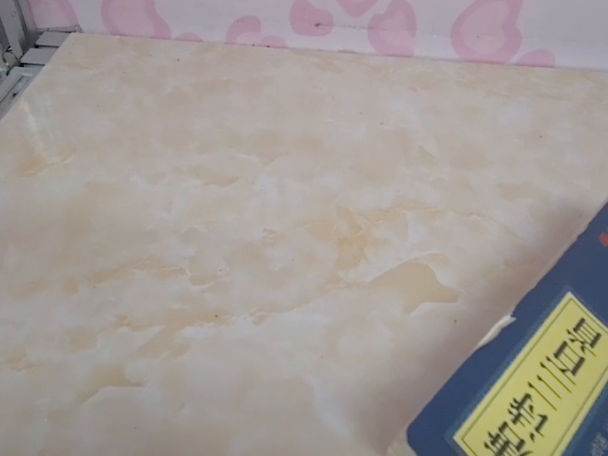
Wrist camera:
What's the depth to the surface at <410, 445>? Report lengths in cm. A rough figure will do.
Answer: About 17 centimetres from the camera.
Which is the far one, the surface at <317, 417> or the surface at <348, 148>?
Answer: The surface at <348, 148>, by depth.
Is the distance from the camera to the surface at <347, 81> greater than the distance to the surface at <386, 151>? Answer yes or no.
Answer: Yes.
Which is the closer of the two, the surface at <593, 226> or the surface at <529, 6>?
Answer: The surface at <593, 226> is closest.
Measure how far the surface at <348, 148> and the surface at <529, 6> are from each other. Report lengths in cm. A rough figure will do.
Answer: The distance is about 21 centimetres.
